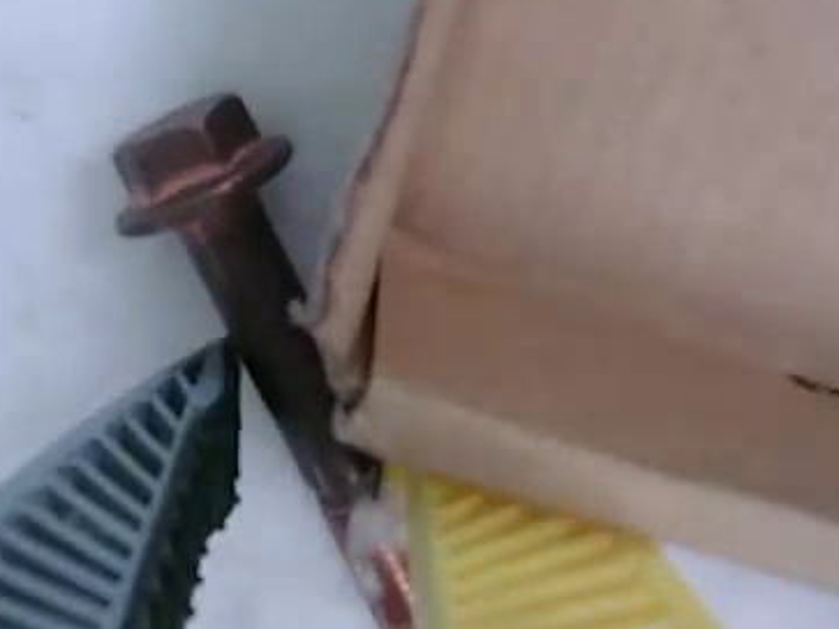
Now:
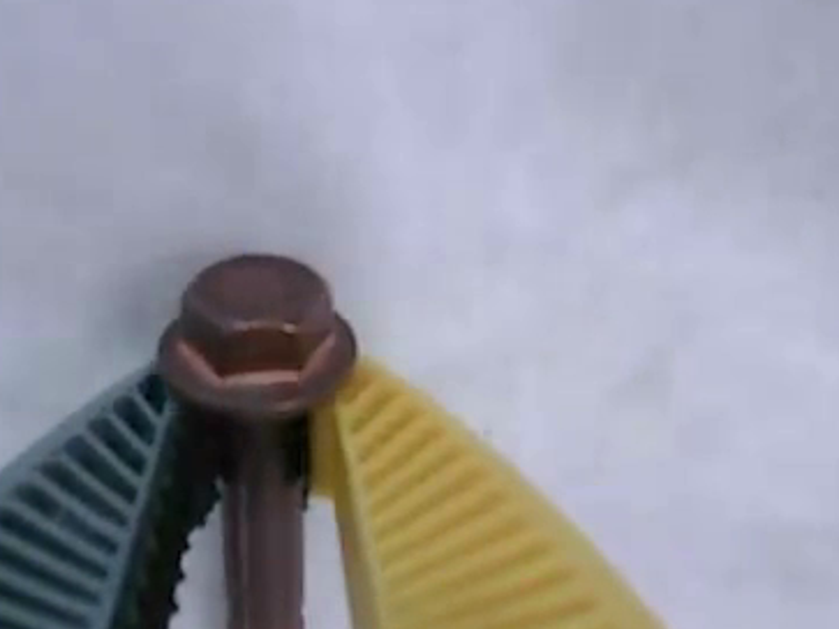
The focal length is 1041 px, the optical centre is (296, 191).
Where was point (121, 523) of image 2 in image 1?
on the gripper
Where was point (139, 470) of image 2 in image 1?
on the gripper
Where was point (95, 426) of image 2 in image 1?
on the gripper
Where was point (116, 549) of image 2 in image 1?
on the gripper
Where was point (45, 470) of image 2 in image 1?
on the gripper
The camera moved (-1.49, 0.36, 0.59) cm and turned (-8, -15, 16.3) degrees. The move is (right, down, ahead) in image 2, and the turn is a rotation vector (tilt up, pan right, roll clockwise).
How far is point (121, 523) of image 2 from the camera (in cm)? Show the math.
In image 1: it moves with the camera, so can't triangulate
Depth by eye ≈ 9.5 cm
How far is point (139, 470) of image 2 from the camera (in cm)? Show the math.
In image 1: it moves with the camera, so can't triangulate
Depth by eye ≈ 10.3 cm
